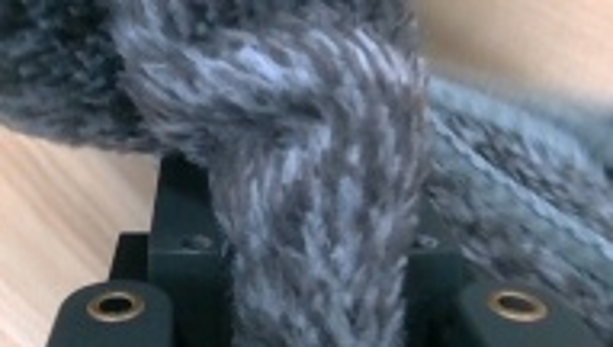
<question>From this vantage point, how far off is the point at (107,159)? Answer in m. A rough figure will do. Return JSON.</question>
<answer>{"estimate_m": 0.20}</answer>
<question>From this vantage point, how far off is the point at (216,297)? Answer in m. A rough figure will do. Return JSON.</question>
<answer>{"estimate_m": 0.08}</answer>
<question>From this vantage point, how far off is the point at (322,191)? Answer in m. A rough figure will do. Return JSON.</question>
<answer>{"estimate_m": 0.07}</answer>
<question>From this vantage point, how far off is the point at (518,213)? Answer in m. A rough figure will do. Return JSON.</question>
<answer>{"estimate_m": 0.13}</answer>
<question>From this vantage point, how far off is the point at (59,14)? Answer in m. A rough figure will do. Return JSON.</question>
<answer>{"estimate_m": 0.08}</answer>
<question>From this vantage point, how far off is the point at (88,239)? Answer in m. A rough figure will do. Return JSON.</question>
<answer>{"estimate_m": 0.19}</answer>
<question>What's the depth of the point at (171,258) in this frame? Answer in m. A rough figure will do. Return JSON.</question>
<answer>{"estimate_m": 0.08}</answer>
